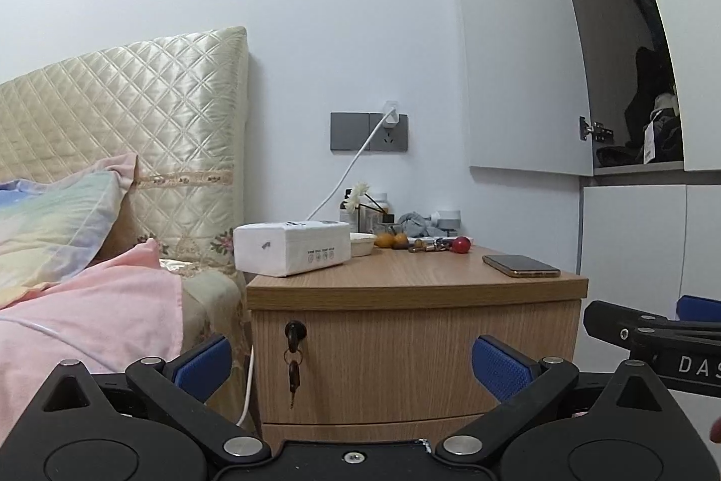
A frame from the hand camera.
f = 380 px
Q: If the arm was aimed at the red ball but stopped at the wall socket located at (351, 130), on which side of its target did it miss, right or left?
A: left
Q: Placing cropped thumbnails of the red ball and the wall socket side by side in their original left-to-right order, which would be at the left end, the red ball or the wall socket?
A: the wall socket
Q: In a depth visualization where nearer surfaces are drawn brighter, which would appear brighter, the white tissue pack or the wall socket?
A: the white tissue pack
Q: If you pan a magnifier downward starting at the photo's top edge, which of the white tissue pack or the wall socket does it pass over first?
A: the wall socket
